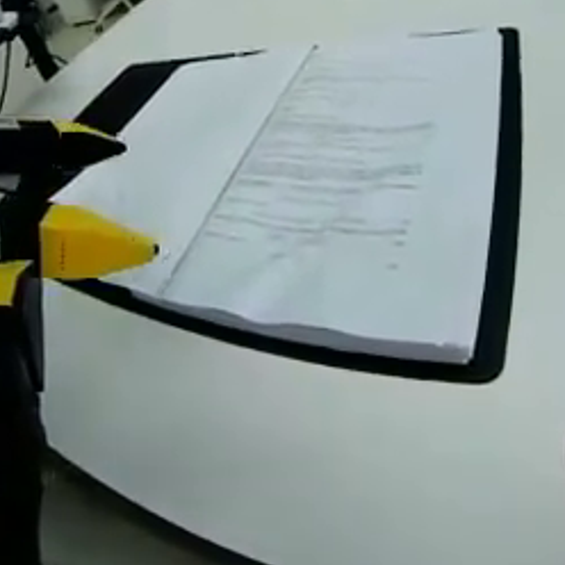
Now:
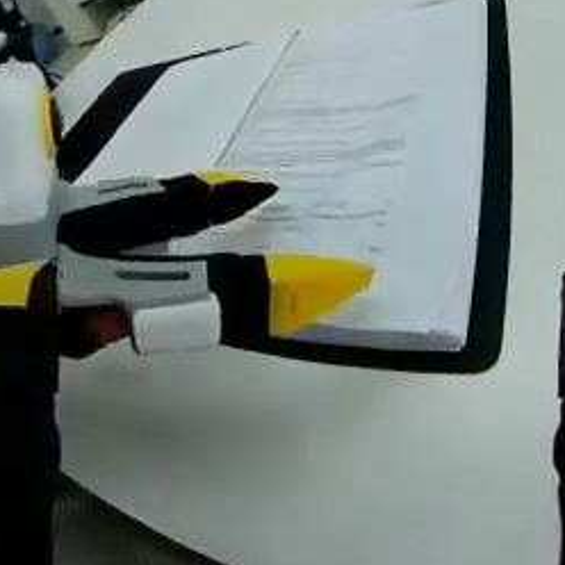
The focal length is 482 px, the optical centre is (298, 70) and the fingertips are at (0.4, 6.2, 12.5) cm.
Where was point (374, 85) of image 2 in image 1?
[392, 109]
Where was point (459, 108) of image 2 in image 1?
[473, 138]
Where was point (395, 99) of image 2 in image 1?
[412, 124]
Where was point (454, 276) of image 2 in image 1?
[464, 296]
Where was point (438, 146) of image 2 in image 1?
[453, 173]
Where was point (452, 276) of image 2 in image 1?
[462, 296]
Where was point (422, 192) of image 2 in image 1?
[438, 216]
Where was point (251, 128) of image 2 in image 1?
[269, 139]
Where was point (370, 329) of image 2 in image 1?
[385, 338]
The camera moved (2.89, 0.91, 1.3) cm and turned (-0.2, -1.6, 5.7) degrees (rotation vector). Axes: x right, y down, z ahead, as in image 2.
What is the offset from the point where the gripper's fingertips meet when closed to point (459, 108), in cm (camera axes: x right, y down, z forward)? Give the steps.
In image 1: (473, 138)
Lens distortion: too large to triangulate
Estimated depth: about 28.5 cm
Right of the camera: about 9.9 cm
Down from the camera: about 2.3 cm
From the fingertips = (right, down, depth) - fingertips = (9.9, 2.3, 28.5) - (0.4, 6.2, 12.5) = (9.5, -3.9, 16.0) cm
Between the fingers? no
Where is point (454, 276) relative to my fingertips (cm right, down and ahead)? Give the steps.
In image 1: (464, 296)
Lens distortion: too large to triangulate
Estimated depth: about 19.1 cm
Right of the camera: about 6.9 cm
Down from the camera: about 9.1 cm
From the fingertips = (right, down, depth) - fingertips = (6.9, 9.1, 19.1) - (0.4, 6.2, 12.5) = (6.5, 2.9, 6.6) cm
Between the fingers? no
